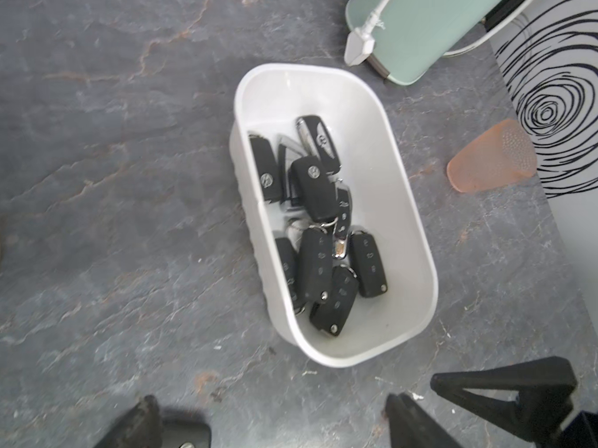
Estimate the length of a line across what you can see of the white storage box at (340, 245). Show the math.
Actual span ≈ 24.9 cm
Endpoints: (297, 64), (368, 359)
Span in the image = √((368 − 297)² + (359 − 64)²) = 303 px
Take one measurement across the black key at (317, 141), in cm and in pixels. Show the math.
Actual span ≈ 6.9 cm
Endpoints: (304, 115), (334, 174)
Span in the image = √((334 − 304)² + (174 − 115)²) = 66 px
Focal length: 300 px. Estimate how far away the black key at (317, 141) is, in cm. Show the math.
Depth = focal length × actual span / span in the image = 300 × 6.9 / 66 = 31.4 cm
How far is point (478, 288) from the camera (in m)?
0.401
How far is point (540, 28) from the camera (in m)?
0.555
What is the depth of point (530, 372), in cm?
19.1
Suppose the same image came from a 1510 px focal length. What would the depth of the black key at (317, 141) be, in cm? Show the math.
Depth = focal length × actual span / span in the image = 1510 × 6.9 / 66 = 157.9 cm
